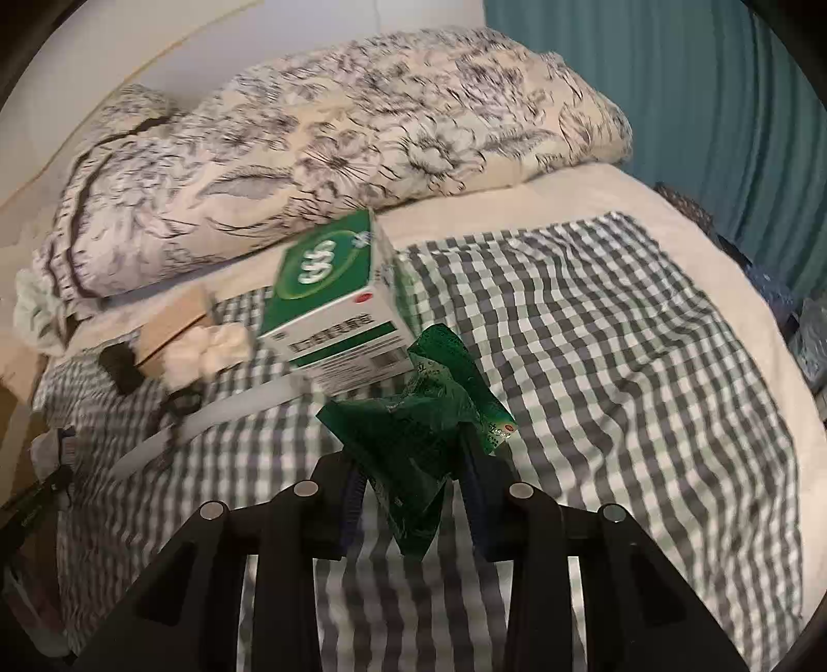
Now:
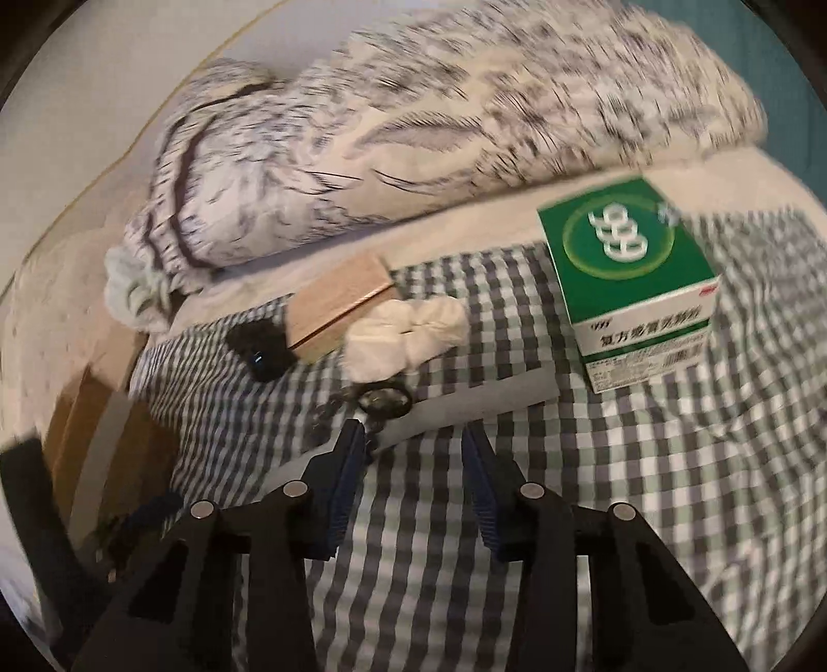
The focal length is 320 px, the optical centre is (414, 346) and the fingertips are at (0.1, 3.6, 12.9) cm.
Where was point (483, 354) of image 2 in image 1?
[254, 367]
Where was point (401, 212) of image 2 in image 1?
[232, 251]
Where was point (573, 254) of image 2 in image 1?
[282, 283]
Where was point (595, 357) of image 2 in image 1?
[297, 363]
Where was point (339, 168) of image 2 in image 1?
[182, 216]
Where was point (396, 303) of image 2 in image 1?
[200, 329]
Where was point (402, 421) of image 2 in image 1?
[193, 419]
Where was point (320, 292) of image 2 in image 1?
[162, 321]
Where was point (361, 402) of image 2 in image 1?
[173, 407]
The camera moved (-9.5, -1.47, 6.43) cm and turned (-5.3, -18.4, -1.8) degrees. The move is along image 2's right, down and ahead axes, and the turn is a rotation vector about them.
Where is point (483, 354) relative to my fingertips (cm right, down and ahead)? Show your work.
Match in image 1: (254, 367)
Lens distortion: too large to triangulate
Depth by eye ≈ 21.2 cm
Right of the camera = (x - centre x) · depth / focal length = (483 - 414) · 21.2 / 320 = 4.6 cm
Down from the camera = (y - centre y) · depth / focal length = (354 - 346) · 21.2 / 320 = 0.5 cm
Offset = (right, down, depth) - fingertips = (4.6, 0.5, 21.2) - (0.1, 3.6, 12.9) = (4.5, -3.1, 8.3) cm
Between the fingers? no
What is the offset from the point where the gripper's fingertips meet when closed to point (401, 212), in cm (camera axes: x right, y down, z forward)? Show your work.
Match in image 1: (232, 251)
Lens distortion: too large to triangulate
Depth by eye ≈ 32.0 cm
Right of the camera ≈ -1.4 cm
Down from the camera ≈ -14.4 cm
Offset = (right, down, depth) - fingertips = (-1.4, -14.4, 32.0) - (0.1, 3.6, 12.9) = (-1.5, -18.0, 19.1) cm
Between the fingers? no
